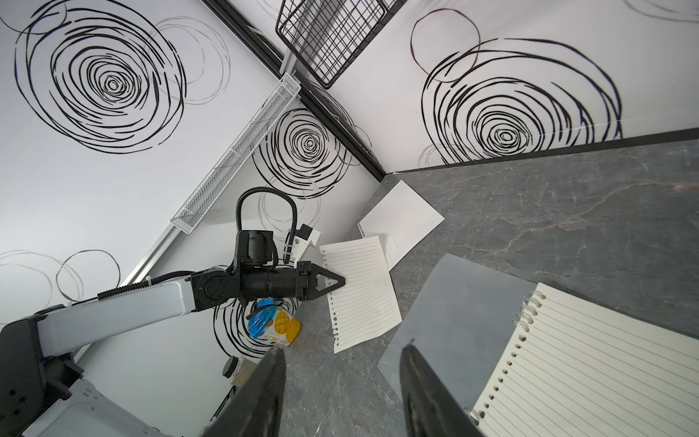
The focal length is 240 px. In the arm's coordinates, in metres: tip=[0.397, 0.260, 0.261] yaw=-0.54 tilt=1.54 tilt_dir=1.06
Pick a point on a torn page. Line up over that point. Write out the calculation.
Torn page: pixel (363, 303)
Where the gripper would land: below the image
Error right in the image ≈ -0.173 m
Error up in the image ≈ 0.304 m
Image right, in the arm's axes = (cos(yaw), sin(yaw)) = (cos(-0.54), sin(-0.54)) = (0.858, -0.514)
Image up, in the arm's axes = (-sin(yaw), cos(yaw)) = (0.514, 0.858)
Move = error right × image right + error up × image up = -0.173 × (0.858, -0.514) + 0.304 × (0.514, 0.858) = (0.008, 0.350) m
Goal = tip + move = (0.397, 0.260) + (0.008, 0.350) = (0.405, 0.610) m
Length of the move = √(0.008² + 0.350²) = 0.350 m
Lined up to begin with (within 0.02 m)? 0.350 ≥ 0.02, so no
